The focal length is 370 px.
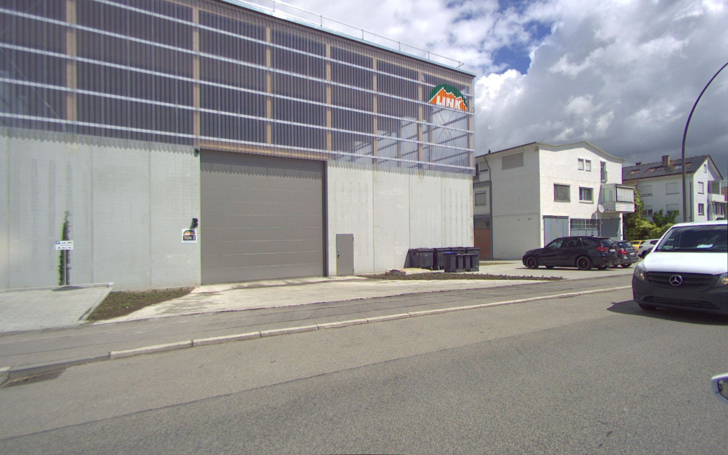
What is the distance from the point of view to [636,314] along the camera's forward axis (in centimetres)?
696

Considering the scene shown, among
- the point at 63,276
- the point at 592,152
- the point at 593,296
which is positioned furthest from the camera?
the point at 592,152

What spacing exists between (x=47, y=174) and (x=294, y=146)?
9.87 meters

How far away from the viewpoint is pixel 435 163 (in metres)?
23.9

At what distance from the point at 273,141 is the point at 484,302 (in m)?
13.5

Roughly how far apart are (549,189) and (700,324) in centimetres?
2875

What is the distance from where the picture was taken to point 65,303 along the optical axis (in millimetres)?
8164

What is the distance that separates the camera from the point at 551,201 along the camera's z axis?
108ft

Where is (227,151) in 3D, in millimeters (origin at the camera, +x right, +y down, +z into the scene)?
(-6613, -3583, 17706)

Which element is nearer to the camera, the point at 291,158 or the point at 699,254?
the point at 699,254

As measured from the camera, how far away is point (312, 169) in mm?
19991

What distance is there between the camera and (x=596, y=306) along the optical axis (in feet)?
25.9

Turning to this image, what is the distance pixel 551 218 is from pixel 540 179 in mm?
3460

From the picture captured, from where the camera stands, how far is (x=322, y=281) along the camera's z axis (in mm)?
16962

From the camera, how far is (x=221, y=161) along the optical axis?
17.6 meters

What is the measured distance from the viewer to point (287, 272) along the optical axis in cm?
1918

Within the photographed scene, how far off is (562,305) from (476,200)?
30589mm

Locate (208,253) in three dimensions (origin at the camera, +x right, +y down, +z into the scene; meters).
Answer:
(-7.31, 1.05, 17.21)

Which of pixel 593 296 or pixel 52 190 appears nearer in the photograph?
pixel 593 296

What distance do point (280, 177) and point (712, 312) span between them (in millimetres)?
16754

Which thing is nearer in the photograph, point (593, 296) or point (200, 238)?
point (593, 296)

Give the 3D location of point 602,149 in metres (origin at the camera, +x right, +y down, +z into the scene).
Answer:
(23.52, -7.76, 37.25)

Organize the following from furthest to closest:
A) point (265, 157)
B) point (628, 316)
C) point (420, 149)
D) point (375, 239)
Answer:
point (420, 149) > point (375, 239) > point (265, 157) > point (628, 316)
